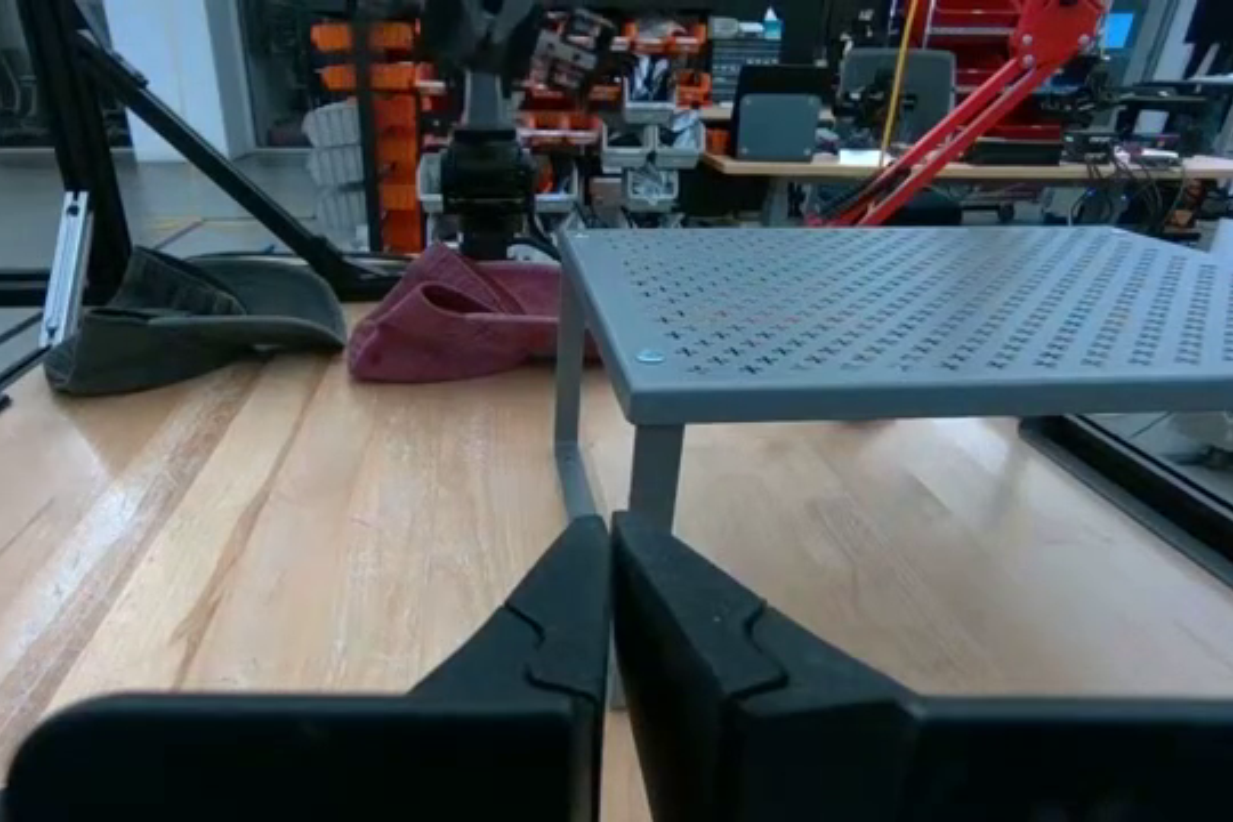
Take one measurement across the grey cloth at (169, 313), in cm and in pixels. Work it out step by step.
True size ≈ 20.1 cm
Edge pixels: (79, 331), (323, 283)
Size in pixels = √((323 − 79)² + (331 − 283)²) = 249 px
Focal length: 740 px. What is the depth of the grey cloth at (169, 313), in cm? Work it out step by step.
Depth = focal length × true size ÷ size in pixels = 740 × 20.1 ÷ 249 = 59.7 cm
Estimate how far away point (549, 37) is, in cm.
52.1
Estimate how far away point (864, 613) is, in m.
0.34
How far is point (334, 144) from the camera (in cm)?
319.8
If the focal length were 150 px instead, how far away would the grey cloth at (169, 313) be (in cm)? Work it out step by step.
Depth = focal length × true size ÷ size in pixels = 150 × 20.1 ÷ 249 = 12.1 cm
